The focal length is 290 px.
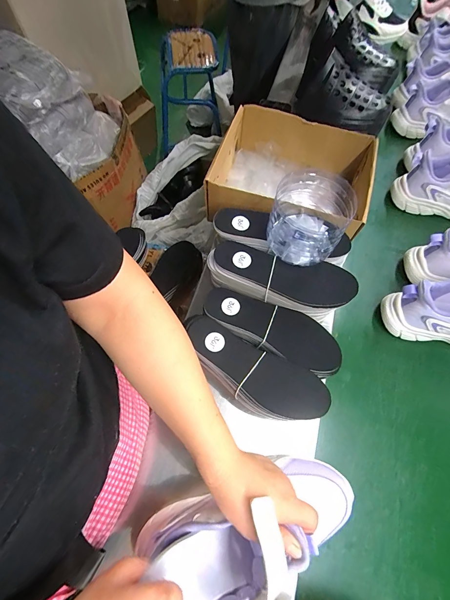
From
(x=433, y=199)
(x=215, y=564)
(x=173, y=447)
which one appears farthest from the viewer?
(x=433, y=199)

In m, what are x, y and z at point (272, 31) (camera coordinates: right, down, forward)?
(0.133, -0.758, 0.829)

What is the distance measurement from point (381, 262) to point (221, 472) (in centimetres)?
51.4

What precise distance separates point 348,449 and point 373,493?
0.06 metres

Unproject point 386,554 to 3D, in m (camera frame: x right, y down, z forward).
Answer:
(0.217, 0.342, 0.393)

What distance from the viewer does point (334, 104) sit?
56.3 centimetres

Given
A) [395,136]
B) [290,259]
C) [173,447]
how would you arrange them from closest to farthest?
[290,259]
[173,447]
[395,136]

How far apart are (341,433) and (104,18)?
183.0cm

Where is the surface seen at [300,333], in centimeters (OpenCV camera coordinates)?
(11.2, 4.9, 43.3)

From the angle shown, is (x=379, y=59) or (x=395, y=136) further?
(x=395, y=136)

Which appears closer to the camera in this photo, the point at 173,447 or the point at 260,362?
the point at 260,362

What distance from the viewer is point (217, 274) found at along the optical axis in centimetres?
44.9

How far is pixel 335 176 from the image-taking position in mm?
578

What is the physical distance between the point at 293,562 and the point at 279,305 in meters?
0.29

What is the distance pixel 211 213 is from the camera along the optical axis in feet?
1.75

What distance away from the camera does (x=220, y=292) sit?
1.483 ft

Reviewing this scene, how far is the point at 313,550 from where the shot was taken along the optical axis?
27.7cm

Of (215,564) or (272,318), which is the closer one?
(215,564)

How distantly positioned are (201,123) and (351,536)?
1861mm

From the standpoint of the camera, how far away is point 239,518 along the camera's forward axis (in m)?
0.26

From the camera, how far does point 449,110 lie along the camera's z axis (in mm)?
677

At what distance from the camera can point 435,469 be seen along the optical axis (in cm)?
43.1

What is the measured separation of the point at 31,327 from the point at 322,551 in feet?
1.50
